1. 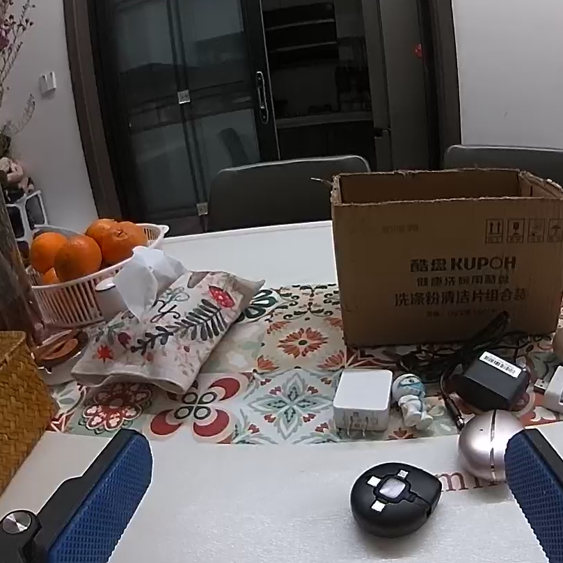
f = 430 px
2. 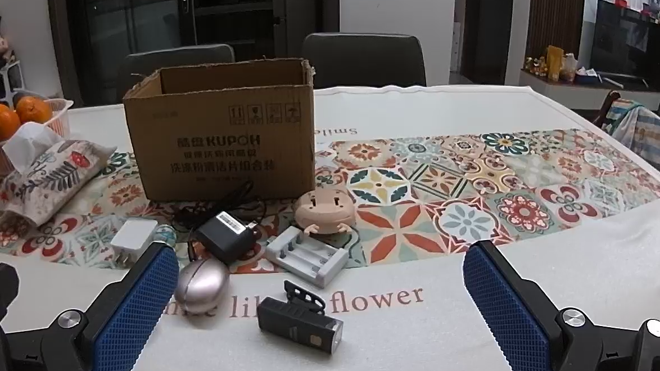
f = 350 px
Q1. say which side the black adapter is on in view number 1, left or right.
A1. Right

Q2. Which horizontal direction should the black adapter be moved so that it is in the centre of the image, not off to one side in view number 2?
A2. Right

